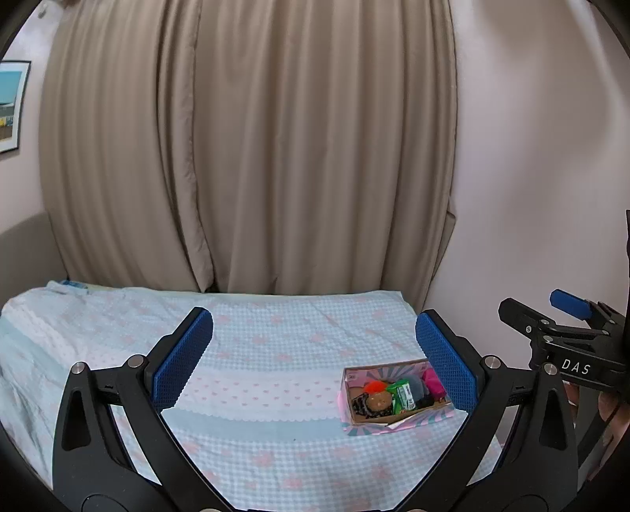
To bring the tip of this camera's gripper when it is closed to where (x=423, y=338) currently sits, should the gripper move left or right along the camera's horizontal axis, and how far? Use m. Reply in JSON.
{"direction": "right", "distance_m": 0.050}

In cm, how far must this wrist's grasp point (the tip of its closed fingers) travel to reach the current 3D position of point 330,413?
54.6

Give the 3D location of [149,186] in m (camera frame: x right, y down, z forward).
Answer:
(-0.624, -0.217, 0.742)

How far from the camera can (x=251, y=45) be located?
25.84 inches

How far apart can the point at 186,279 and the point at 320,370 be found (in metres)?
0.64

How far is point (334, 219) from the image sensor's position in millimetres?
916

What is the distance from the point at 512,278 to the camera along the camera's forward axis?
548 millimetres

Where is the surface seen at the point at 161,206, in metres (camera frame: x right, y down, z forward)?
(-0.574, -0.144, 0.774)

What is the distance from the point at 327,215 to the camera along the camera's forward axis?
0.91 m

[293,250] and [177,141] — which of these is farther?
[293,250]

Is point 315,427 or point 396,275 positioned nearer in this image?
point 315,427

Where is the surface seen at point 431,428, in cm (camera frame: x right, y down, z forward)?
(28.8, 45.4, 41.7)

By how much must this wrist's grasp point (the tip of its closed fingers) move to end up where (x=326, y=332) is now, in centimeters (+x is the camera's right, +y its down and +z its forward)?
(3.8, 25.6, 63.1)

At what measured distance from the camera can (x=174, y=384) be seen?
0.07 metres

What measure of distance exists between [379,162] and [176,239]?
2.730 ft

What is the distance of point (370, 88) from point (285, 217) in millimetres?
594

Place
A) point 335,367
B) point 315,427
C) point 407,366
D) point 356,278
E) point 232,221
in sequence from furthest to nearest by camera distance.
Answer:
point 356,278 > point 232,221 > point 335,367 > point 407,366 > point 315,427

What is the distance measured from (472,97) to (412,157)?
36.4cm

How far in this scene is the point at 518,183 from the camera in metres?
0.51

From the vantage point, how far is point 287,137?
0.81 m

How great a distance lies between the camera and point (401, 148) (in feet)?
2.81

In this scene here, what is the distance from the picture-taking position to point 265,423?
0.46 metres

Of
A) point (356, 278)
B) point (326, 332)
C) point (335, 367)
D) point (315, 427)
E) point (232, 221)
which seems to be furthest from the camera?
point (356, 278)

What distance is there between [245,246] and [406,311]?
2.181 feet

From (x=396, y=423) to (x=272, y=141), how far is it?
0.93 meters

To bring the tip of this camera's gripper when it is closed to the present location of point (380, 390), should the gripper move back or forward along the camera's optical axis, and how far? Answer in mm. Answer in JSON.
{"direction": "forward", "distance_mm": 382}

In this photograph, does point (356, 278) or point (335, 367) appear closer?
point (335, 367)
